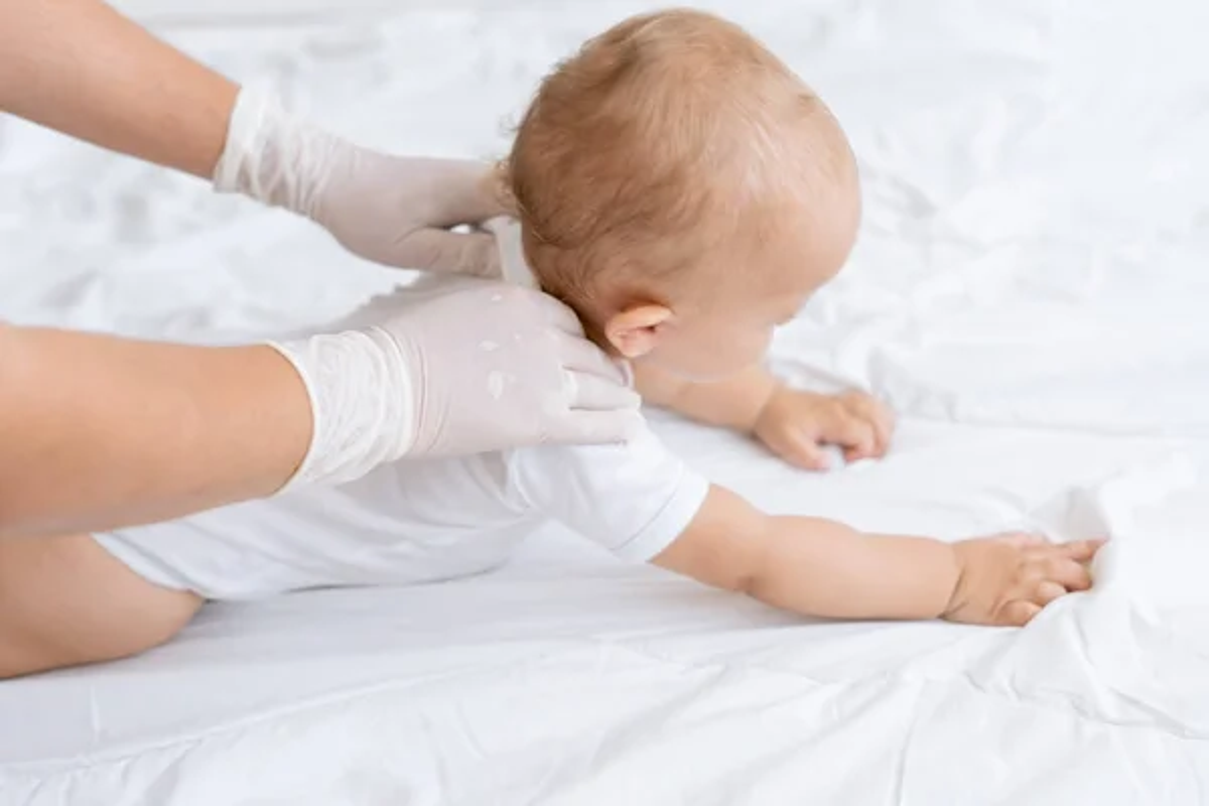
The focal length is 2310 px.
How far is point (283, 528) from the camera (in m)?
1.073
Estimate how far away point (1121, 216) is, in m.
1.273
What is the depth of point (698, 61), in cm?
93.3
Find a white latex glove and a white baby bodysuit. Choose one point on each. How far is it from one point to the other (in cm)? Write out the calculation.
White latex glove: pixel (456, 381), depth ≈ 95.3 cm
White baby bodysuit: pixel (424, 514), depth ≈ 105.9 cm
Gap in the image plane ≈ 6.4 cm
Depth gap = 105.9 - 95.3 = 10.6 cm
Straight-line distance = sqrt(gap in the image plane^2 + depth gap^2) = sqrt(6.4^2 + 10.6^2) = 12.4 cm
